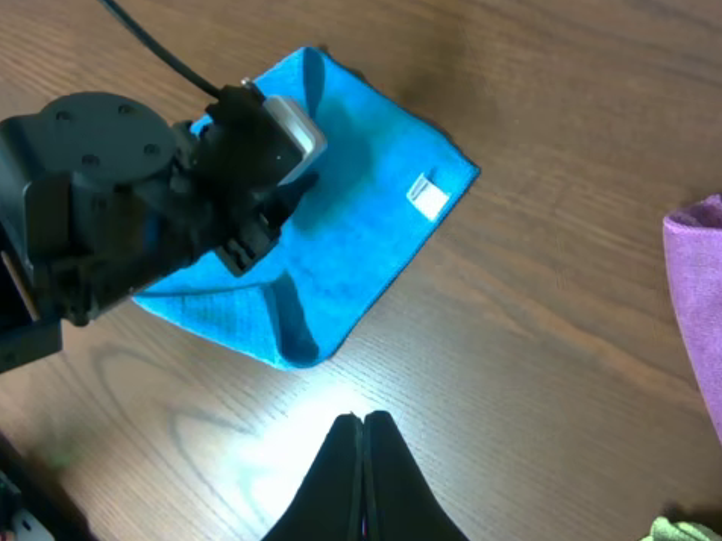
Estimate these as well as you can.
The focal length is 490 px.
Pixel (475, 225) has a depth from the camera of 14.3 in.
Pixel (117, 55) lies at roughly 20.2 in from the camera.
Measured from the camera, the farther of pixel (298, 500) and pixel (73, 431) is pixel (73, 431).
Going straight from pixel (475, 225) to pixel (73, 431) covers 18.4 in.
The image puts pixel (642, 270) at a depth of 12.6 in.
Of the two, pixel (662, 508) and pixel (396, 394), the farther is pixel (396, 394).
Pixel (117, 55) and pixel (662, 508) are 24.4 in apart.
